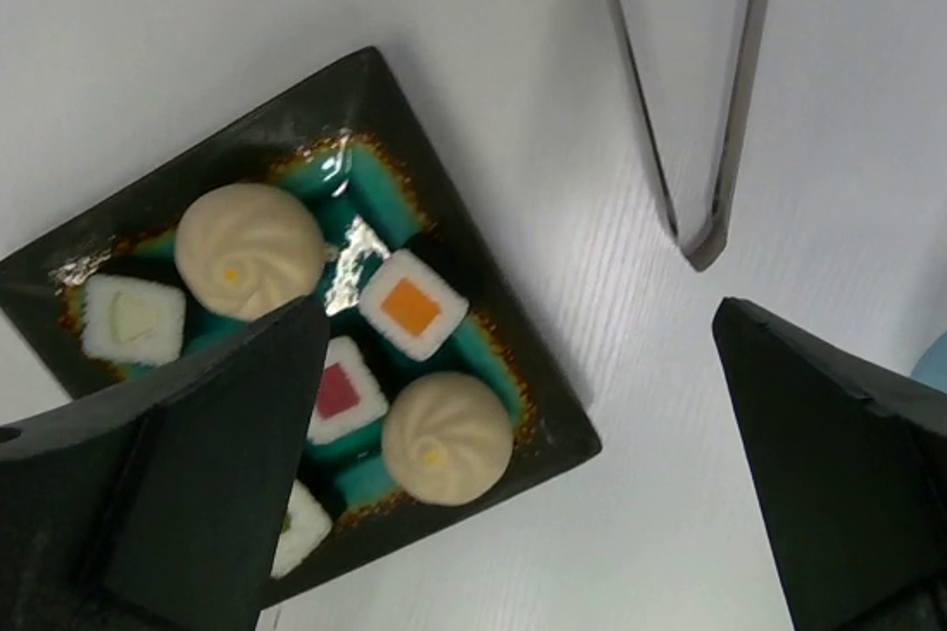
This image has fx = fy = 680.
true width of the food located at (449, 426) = 5.6cm
